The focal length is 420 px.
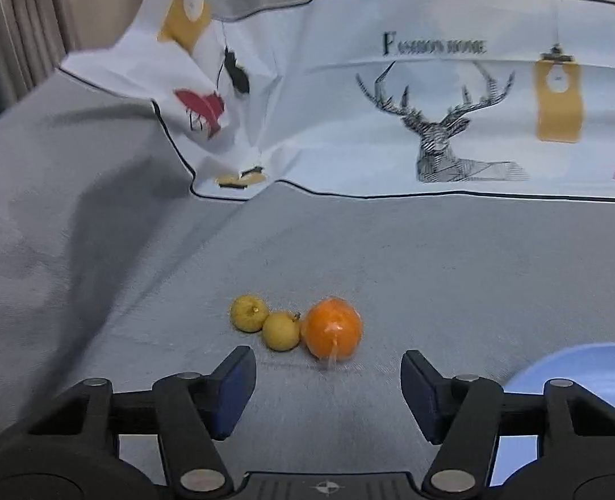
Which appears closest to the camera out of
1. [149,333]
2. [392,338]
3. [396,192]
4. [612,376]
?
[612,376]

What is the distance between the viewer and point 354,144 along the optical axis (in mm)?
505

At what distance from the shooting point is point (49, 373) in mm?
247

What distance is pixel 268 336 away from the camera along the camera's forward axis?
27.8cm

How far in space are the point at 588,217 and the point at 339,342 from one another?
277mm

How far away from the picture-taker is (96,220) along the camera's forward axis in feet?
0.996

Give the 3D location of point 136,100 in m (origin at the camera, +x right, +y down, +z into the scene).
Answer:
(-0.160, -0.139, 0.355)

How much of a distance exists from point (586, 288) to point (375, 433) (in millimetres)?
200

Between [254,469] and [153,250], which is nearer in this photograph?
[254,469]

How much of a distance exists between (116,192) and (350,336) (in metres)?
0.222

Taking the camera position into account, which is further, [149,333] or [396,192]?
[396,192]

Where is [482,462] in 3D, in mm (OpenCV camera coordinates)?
(29, 35, 60)

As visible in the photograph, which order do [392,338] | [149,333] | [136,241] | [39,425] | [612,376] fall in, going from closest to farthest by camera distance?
1. [39,425]
2. [612,376]
3. [392,338]
4. [149,333]
5. [136,241]

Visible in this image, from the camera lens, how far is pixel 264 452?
223mm

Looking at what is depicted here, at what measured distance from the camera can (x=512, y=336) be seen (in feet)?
0.856

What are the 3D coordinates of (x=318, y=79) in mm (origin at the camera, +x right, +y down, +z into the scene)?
(12, -212, 501)

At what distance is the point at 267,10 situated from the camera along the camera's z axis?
47.6cm

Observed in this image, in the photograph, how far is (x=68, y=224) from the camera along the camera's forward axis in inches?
10.58

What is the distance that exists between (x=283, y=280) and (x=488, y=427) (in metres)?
0.274

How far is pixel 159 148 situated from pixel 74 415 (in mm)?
343

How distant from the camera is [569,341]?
24.6cm

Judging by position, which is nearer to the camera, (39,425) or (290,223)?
(39,425)

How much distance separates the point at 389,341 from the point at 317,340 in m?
0.053
